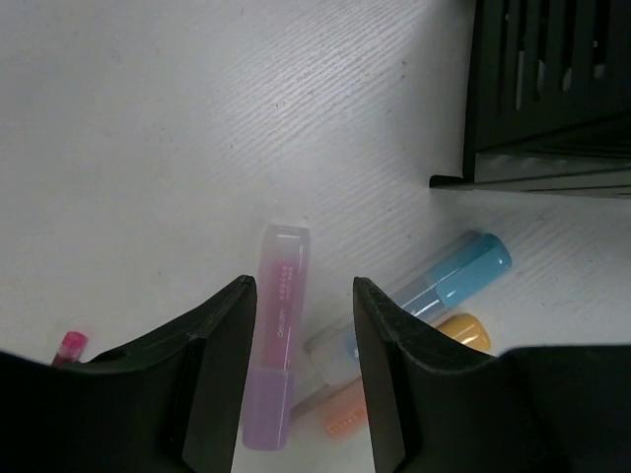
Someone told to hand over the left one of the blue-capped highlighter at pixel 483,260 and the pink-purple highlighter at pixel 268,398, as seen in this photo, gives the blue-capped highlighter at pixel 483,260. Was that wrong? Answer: yes
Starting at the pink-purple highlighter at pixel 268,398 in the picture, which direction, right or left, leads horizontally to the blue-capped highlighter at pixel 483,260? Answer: right
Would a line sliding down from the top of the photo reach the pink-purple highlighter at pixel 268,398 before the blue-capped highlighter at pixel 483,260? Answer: no
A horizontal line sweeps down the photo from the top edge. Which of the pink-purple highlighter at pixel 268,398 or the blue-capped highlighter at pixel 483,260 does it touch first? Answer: the blue-capped highlighter
